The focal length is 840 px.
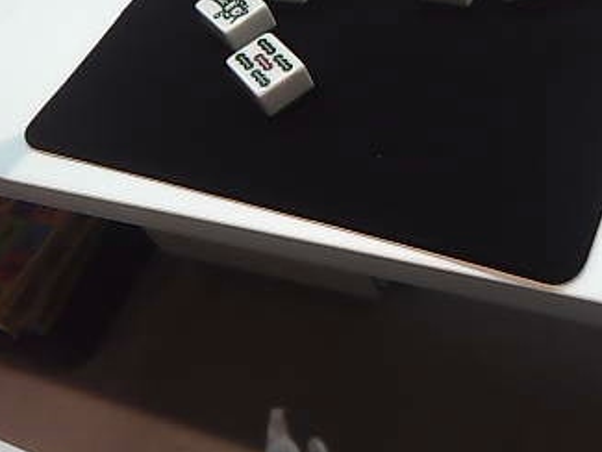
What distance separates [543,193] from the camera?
0.398 metres

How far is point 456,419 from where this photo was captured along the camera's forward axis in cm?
114.9

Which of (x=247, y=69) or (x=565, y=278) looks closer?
(x=565, y=278)

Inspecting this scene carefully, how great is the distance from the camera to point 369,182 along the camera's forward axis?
1.439 ft

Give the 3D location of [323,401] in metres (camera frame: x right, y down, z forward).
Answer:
(0.033, 0.247, 1.230)

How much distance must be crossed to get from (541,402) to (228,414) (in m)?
0.448

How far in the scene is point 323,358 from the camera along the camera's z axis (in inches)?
49.94

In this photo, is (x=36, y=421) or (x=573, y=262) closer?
(x=573, y=262)

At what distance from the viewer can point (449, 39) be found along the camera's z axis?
475 millimetres

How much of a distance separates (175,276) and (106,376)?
7.36 inches

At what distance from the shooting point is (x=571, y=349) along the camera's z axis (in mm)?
1144

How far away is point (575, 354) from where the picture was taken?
44.85 inches

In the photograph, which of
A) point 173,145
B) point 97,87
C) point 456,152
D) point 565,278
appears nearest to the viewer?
point 565,278

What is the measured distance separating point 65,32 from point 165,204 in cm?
20.1

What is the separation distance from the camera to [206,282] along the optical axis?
1419mm

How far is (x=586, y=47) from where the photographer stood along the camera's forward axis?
0.437 meters

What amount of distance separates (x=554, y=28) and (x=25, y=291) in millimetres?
1031

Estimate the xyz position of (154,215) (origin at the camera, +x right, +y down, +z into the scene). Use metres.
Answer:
(-0.083, -0.006, 0.492)

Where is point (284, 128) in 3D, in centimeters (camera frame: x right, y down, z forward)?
(-1.0, -5.6, 48.1)

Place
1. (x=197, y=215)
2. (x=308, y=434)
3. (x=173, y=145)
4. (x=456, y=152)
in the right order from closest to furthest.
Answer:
(x=456, y=152), (x=197, y=215), (x=173, y=145), (x=308, y=434)

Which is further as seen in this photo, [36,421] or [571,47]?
[36,421]

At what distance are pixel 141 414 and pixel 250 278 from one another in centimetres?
25.7

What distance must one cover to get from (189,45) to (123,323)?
94.2cm
